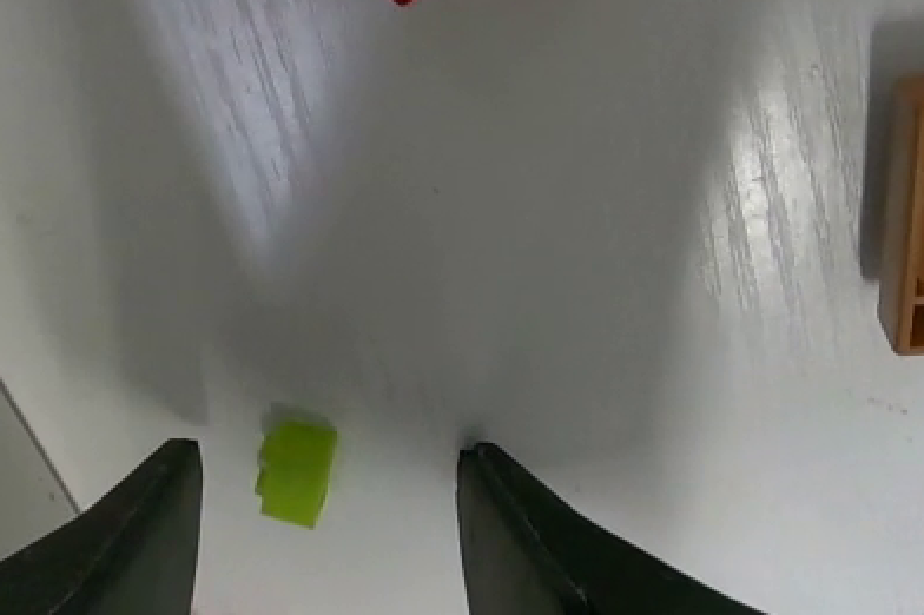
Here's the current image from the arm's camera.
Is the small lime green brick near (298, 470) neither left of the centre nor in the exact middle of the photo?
no
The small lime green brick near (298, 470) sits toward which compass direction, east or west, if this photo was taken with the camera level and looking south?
east
